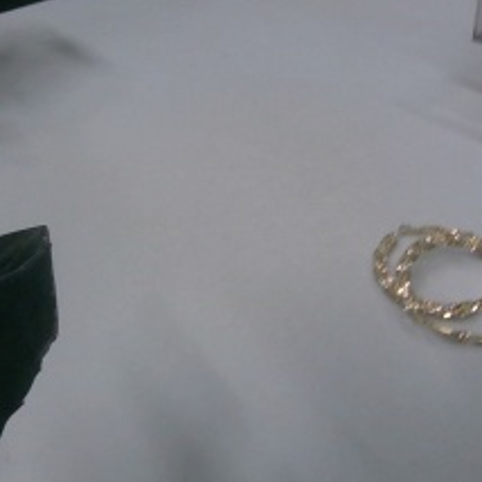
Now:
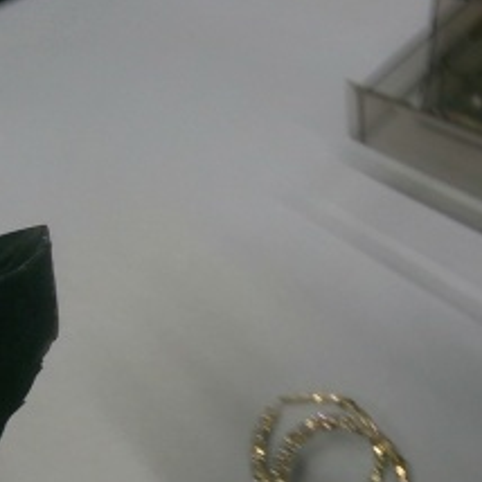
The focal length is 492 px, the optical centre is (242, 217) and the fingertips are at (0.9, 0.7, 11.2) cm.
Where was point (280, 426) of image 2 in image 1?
[398, 248]
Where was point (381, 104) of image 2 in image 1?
out of view
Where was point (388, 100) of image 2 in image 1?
out of view
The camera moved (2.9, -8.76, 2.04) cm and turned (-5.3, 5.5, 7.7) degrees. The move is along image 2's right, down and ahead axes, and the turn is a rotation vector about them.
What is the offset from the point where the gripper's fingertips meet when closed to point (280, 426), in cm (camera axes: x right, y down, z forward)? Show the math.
Same point in image 1: (398, 248)
Lens distortion: small
Corrected for the turn = (398, 248) rotated by (5.3, -5.5, -7.7) degrees = (347, 185)
Disparity in y = 185 − 426 = -241 px
Pixels from centre = 185 − 217 = -32 px
Depth = (focal length × move down − pixels from centre × move ahead) ÷ disparity = (492 × (-8.76) − (-32) × 2.04) ÷ (-241) = (-4309.92 − (-65.28)) ÷ (-241) = -4244.64 ÷ (-241) = 17.6 cm
Right of the camera = (x − centre x) × depth ÷ focal length = (280 − 242) × 17.6 ÷ 492 = 1.4 cm
Down from the camera = (y − centre y) × depth ÷ focal length = (426 − 217) × 17.6 ÷ 492 = 7.5 cm
From the fingertips = (right, down, depth) − fingertips = (1.4, 7.5, 17.6) − (0.9, 0.7, 11.2) = (0.5, 6.8, 6.4) cm
Between the fingers? no
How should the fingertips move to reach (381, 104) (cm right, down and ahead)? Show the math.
Same point in image 1: out of view, so can't triangulate
Estimated depth ≈ 18.9 cm
Right of the camera = (x − centre x) × depth ÷ focal length = (381 − 242) × 18.9 ÷ 492 = 5.3 cm
Down from the camera = (y − centre y) × depth ÷ focal length = (104 − 217) × 18.9 ÷ 492 = -4.3 cm
From the fingertips = (right, down, depth) − fingertips = (5.3, -4.3, 18.9) − (0.9, 0.7, 11.2) = (4.4, -5.0, 7.7) cm
Between the fingers? no
